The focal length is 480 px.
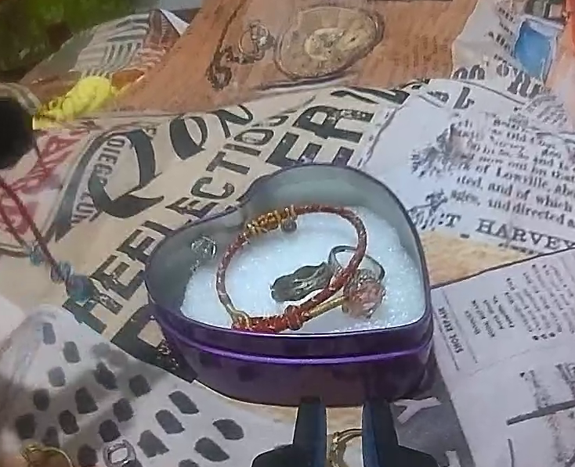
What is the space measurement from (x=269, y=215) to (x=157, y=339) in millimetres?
67

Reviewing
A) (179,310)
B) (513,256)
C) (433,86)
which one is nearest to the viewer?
(179,310)

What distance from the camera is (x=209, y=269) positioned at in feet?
0.59

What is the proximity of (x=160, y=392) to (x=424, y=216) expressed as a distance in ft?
0.46

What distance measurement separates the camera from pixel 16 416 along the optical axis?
15.1 cm

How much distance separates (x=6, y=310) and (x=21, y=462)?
0.343ft

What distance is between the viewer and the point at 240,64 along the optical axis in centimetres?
53.9

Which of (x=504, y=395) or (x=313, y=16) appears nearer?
(x=504, y=395)

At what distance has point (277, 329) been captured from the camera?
0.489 ft

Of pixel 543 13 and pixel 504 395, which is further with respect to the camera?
pixel 543 13

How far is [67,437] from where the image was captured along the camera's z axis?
0.484 ft

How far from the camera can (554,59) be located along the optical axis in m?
0.46

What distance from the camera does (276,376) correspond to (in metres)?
0.14

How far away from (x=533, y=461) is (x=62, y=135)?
1.183 ft

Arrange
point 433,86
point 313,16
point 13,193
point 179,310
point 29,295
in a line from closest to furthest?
point 179,310
point 29,295
point 13,193
point 433,86
point 313,16

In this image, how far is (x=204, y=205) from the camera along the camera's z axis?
239 mm

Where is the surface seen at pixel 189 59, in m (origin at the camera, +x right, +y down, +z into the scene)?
(-0.131, -0.229, 0.600)

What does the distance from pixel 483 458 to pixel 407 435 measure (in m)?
0.03

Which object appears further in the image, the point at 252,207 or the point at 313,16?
the point at 313,16

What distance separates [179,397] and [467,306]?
112 mm

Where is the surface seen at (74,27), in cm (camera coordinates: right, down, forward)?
(-71.5, -69.9, 140.1)

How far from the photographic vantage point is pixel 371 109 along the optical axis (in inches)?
11.07

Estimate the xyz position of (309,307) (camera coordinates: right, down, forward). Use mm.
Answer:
(7, 23, 153)
